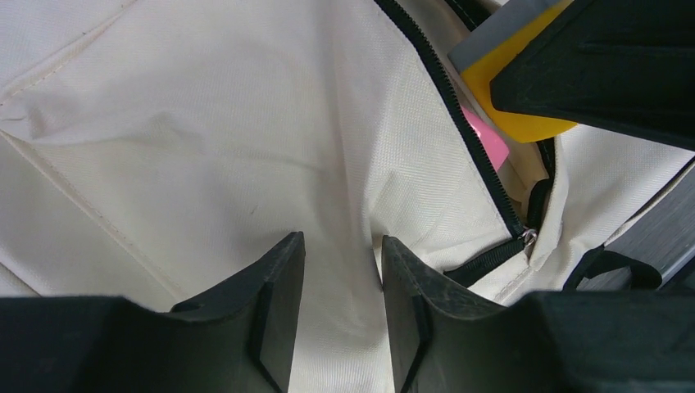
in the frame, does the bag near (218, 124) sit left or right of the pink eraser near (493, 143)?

left

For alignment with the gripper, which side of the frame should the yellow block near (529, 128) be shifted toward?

left

